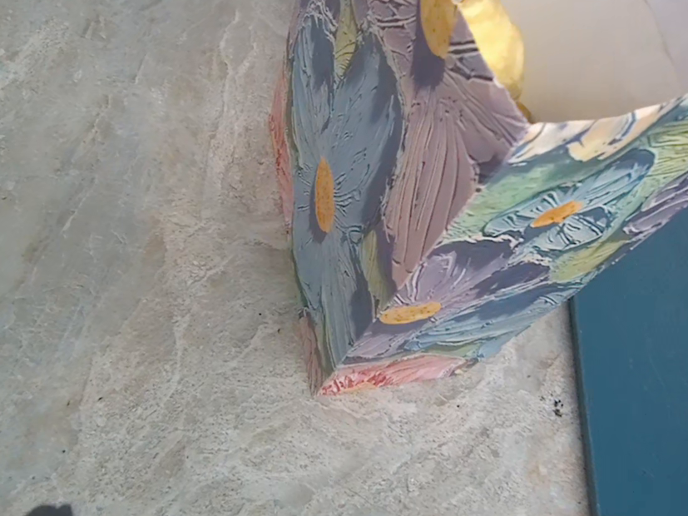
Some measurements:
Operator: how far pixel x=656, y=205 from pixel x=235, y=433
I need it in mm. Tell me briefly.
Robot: Around 255 mm, point to point.
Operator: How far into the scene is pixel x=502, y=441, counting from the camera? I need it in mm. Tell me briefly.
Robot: Approximately 382 mm.
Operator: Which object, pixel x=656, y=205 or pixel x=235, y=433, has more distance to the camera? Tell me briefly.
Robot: It's pixel x=235, y=433.
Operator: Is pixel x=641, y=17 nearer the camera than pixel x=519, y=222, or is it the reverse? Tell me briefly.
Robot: The closer one is pixel x=519, y=222.
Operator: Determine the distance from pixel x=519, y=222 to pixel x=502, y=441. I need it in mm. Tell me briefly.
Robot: My estimate is 241 mm.
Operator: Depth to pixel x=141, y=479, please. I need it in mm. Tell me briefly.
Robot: That's 322 mm.
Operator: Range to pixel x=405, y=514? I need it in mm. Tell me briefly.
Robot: 350 mm, roughly.
